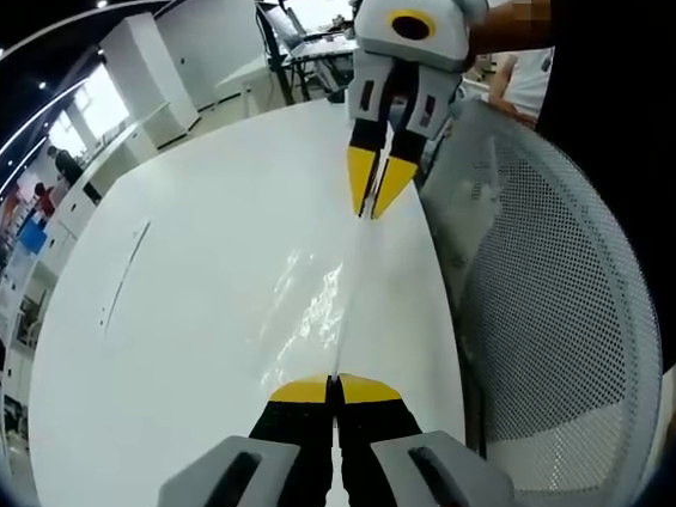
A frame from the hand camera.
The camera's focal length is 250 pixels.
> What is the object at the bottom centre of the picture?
It is a grey and black gripper with yellow fingertips.
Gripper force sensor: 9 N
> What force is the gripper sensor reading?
The gripper force sensor reads 9 N.
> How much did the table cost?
I can't tell the table's price from a photo.
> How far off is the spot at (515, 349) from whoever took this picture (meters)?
0.183
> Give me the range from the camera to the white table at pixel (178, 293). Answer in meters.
0.341
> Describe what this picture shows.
Two grippers with yellow tips hold what looks like a clear, shiny strip or bag over a white table, with a grey mesh object on the right and a bright room with people in the background.
